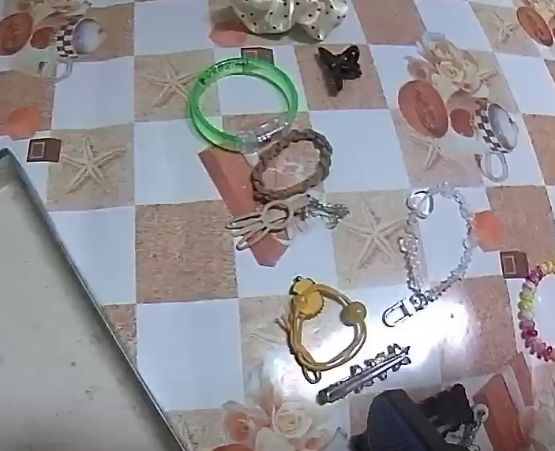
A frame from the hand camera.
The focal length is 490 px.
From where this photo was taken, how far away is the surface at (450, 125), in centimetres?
36.7
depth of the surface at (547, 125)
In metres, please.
0.382
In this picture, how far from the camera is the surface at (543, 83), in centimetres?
40.1
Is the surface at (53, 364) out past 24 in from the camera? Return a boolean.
false
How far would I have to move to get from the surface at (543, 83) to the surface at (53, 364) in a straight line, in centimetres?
47.0
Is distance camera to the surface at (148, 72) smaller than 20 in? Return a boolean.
true
